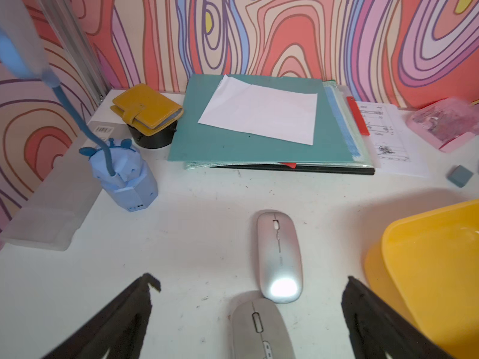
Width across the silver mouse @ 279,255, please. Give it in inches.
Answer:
2.2 inches.
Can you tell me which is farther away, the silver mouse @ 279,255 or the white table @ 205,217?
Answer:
The white table.
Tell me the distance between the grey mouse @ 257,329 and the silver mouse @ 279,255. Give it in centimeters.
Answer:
7.9 centimeters.
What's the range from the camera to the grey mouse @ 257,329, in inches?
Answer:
8.2 inches.
